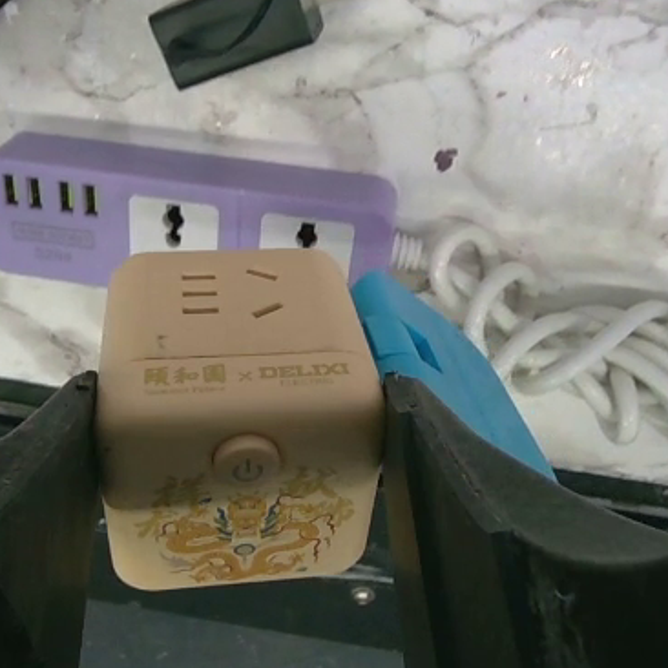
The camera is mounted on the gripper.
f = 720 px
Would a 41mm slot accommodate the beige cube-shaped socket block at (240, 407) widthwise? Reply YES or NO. NO.
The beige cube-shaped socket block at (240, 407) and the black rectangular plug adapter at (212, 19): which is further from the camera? The black rectangular plug adapter is more distant.
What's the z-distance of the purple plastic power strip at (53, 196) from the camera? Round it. About 27cm from the camera.
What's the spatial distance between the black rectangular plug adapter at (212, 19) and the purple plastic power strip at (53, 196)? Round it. My estimate is 9cm.
